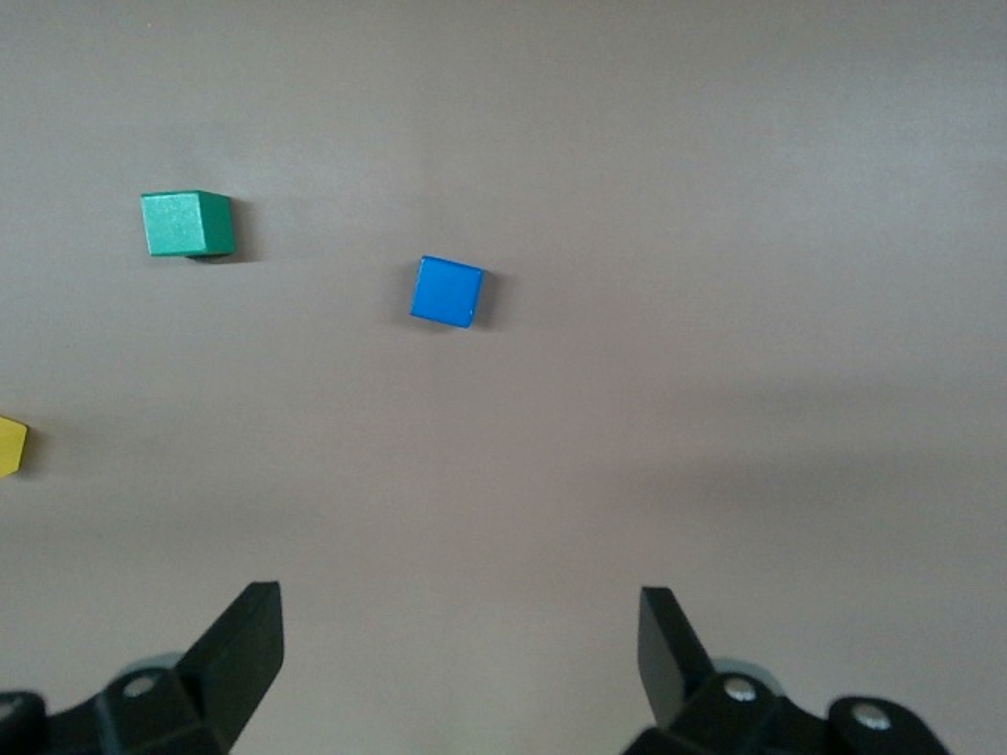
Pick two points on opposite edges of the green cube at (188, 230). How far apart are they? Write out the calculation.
Physical span ~ 5.1 cm
Edges: (188, 191), (188, 255)
Span in pixels = 255 - 191 = 64 px
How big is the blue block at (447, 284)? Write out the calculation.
Physical span ~ 4.8 cm
Edges: (438, 322), (453, 261)
Span in pixels = sqrt((453 - 438)**2 + (322 - 261)**2) = 63 px
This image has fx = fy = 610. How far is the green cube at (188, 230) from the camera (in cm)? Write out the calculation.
Depth = focal length * physical span / span in pixels = 610 * 5.1 / 64 = 48.6 cm
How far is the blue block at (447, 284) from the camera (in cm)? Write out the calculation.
Depth = focal length * physical span / span in pixels = 610 * 4.8 / 63 = 46.5 cm
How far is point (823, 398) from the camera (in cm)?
54.4
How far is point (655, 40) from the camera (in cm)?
49.5
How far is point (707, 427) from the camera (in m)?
0.552
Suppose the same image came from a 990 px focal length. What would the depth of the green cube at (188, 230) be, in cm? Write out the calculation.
Depth = focal length * physical span / span in pixels = 990 * 5.1 / 64 = 78.9 cm
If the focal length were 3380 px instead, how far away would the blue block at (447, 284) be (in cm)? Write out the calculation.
Depth = focal length * physical span / span in pixels = 3380 * 4.8 / 63 = 257.5 cm
